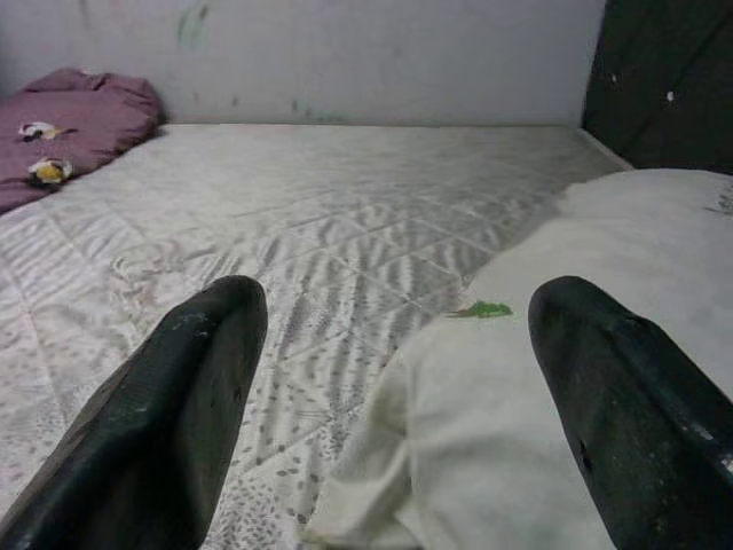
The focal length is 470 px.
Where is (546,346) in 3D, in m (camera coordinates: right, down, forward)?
(0.038, 0.015, 0.097)

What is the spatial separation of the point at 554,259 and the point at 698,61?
0.670 m

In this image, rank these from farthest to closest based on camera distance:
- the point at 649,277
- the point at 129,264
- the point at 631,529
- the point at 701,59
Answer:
1. the point at 701,59
2. the point at 129,264
3. the point at 649,277
4. the point at 631,529

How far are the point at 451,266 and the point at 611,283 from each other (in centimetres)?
33.5

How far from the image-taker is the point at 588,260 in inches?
14.59

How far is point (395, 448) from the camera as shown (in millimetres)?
339

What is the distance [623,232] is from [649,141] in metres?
0.669

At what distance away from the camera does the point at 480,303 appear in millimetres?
364

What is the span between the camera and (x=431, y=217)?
79.8 cm

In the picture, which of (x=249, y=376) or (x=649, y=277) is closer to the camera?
(x=249, y=376)

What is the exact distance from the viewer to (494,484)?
0.901 ft

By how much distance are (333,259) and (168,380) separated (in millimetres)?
619

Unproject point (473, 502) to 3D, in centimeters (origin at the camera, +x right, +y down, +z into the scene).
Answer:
(6.4, 13.8, 28.1)

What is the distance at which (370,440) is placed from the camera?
0.339 m

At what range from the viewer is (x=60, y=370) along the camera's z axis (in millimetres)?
488

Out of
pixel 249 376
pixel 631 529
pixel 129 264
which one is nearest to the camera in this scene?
pixel 631 529

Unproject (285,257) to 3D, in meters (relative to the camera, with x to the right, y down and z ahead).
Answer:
(-0.121, -0.025, 0.687)

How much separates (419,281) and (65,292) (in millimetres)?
472

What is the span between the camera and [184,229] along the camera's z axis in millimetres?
773

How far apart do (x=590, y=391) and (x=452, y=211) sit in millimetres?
761

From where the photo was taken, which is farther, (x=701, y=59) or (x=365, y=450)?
(x=701, y=59)

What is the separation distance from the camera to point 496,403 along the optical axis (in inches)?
11.28

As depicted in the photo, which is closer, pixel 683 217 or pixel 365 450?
pixel 365 450
